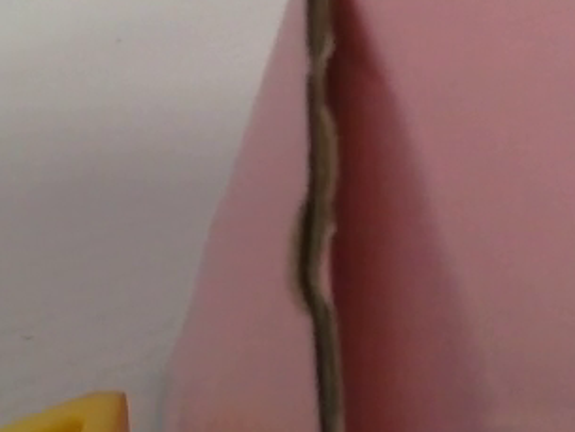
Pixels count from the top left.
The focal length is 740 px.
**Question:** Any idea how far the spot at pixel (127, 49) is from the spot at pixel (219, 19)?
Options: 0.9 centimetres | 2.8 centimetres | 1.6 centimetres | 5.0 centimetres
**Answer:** 2.8 centimetres

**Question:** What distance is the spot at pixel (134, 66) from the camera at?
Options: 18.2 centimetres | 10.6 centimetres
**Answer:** 18.2 centimetres

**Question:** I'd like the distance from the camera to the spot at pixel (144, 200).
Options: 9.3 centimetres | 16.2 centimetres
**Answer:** 16.2 centimetres

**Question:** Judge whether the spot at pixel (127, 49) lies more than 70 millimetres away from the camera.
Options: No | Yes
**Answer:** Yes

